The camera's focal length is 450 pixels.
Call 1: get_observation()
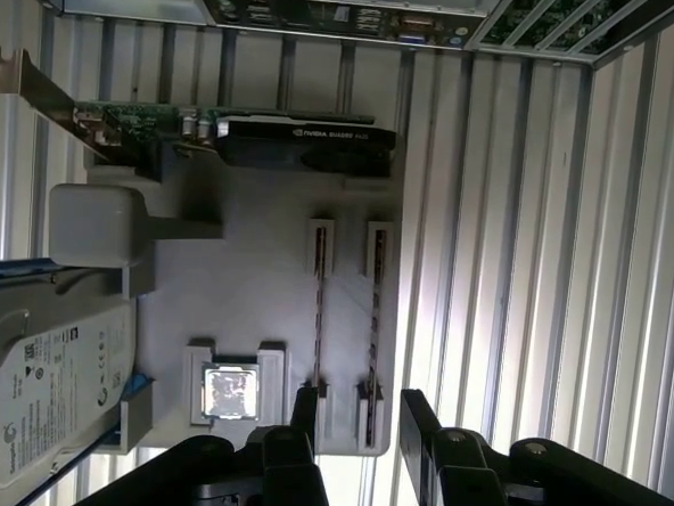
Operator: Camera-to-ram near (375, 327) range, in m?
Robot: 0.294 metres
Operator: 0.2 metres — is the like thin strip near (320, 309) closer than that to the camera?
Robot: No
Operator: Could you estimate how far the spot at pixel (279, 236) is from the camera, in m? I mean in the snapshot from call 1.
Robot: 0.291 metres
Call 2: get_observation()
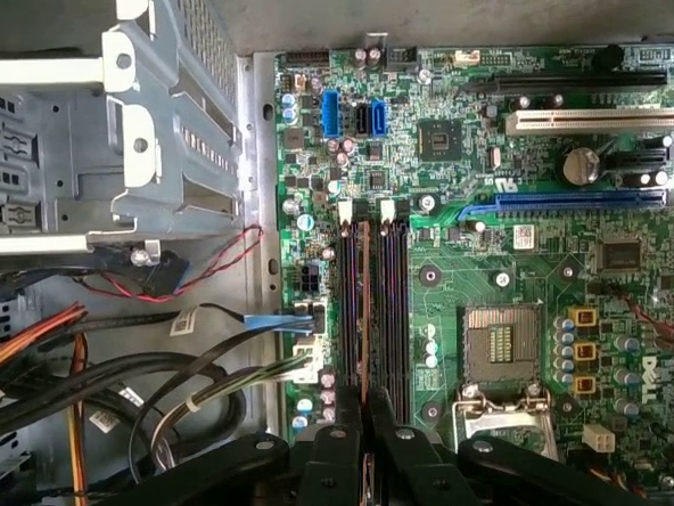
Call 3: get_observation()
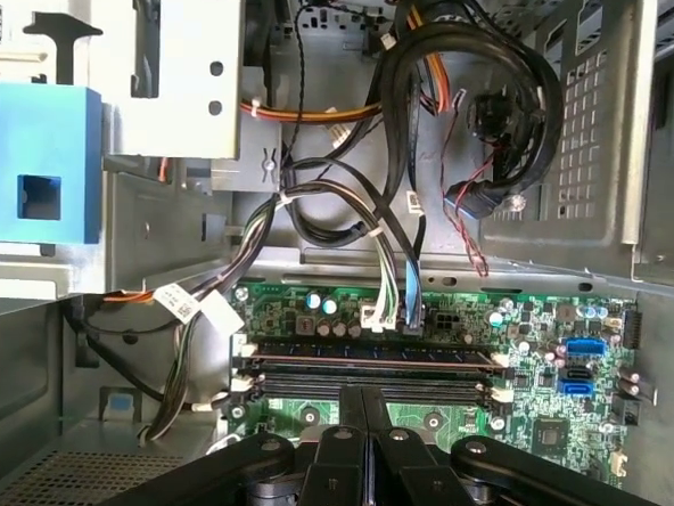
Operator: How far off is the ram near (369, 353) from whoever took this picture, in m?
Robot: 0.253 metres
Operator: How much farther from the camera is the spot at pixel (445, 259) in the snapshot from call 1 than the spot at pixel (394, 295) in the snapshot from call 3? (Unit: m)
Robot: 0.079 metres
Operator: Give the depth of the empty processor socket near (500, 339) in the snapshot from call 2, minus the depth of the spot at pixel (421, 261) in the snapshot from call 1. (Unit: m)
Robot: -0.055 metres
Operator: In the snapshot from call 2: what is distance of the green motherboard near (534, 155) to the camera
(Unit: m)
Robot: 0.243 metres
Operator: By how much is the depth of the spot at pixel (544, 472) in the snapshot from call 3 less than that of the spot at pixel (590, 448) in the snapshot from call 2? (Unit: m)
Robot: 0.153 metres
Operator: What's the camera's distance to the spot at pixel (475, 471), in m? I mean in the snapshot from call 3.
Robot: 0.103 metres
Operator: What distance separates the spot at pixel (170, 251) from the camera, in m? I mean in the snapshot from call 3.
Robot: 0.165 metres
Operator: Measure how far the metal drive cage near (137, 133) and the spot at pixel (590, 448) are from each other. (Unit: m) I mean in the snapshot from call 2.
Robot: 0.275 metres
